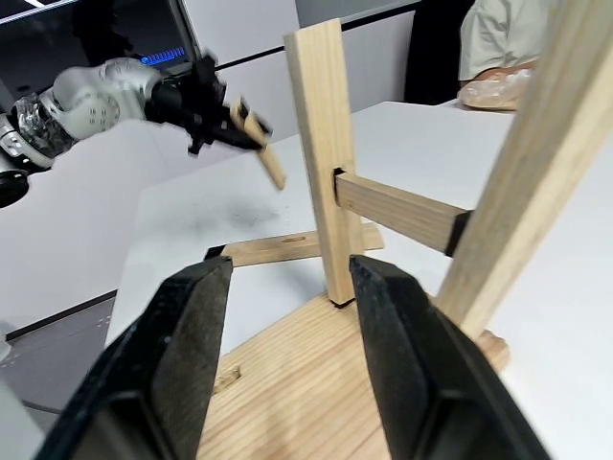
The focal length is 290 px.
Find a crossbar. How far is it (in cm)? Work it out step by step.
Pixel: (398, 212)
Endpoints: (392, 229), (404, 190)
Apparent size = sqrt((404 - 392)^2 + (229 - 190)^2) = 41 px
True size ≈ 2.4 cm
Depth = focal length * true size / apparent size = 290 * 2.4 / 41 = 17.0 cm
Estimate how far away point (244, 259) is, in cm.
38.3
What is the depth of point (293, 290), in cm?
31.2
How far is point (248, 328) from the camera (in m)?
0.287
